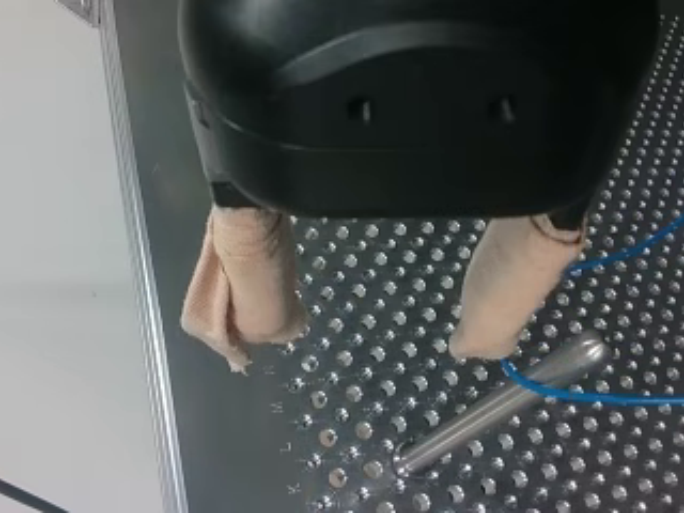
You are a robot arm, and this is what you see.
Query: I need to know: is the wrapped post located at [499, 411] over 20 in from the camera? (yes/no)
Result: No
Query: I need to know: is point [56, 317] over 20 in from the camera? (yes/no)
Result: No
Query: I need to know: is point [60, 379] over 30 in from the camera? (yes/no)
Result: No
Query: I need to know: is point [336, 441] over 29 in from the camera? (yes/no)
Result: No
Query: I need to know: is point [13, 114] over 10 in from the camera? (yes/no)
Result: Yes
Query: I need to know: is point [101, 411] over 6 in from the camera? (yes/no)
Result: Yes
